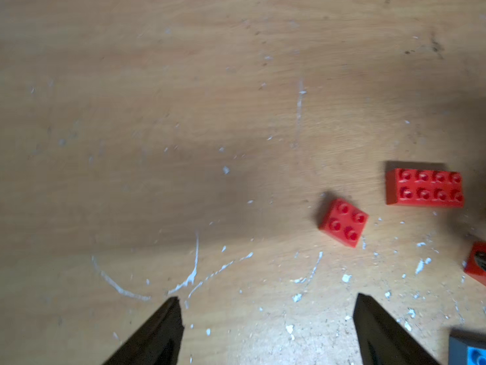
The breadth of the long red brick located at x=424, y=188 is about 1.3 in.
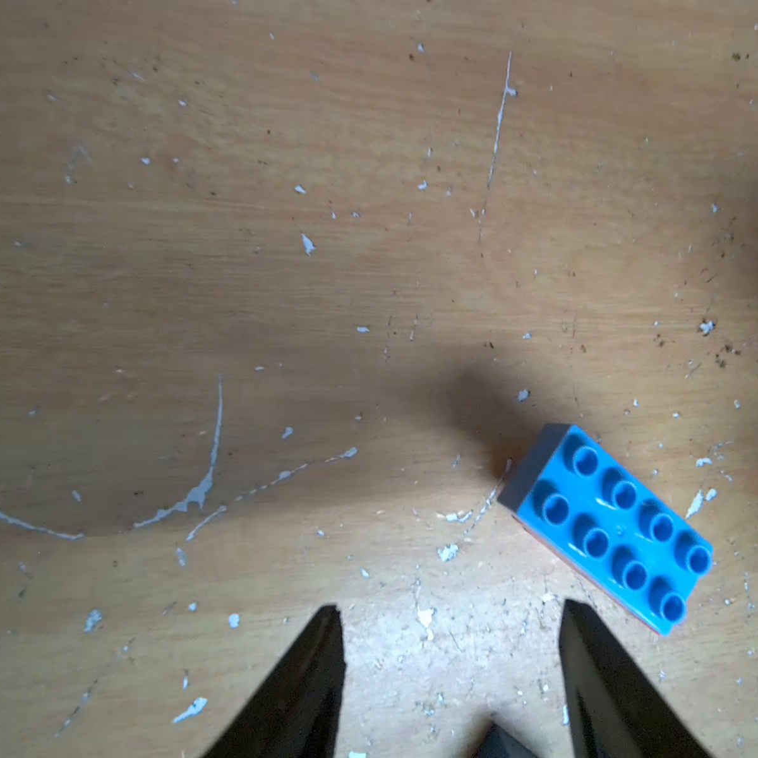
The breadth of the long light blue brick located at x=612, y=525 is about 1.5 in.
